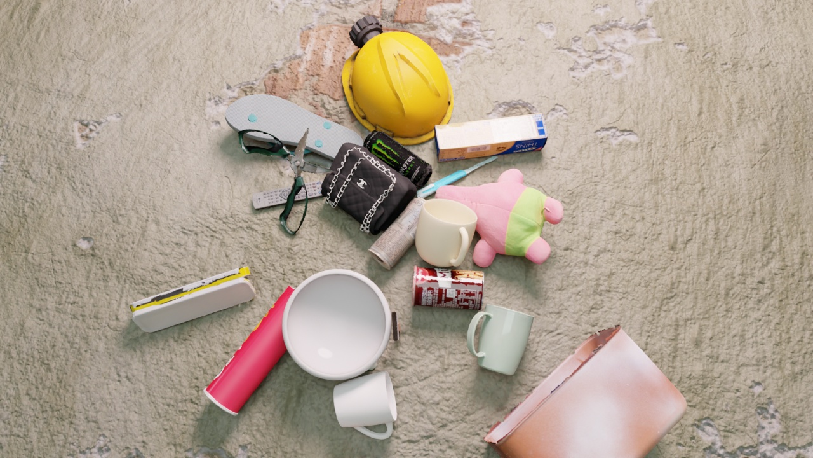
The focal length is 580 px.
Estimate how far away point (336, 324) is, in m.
0.93
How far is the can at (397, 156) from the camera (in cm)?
110.0
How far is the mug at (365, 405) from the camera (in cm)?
95.8
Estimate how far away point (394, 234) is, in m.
1.03
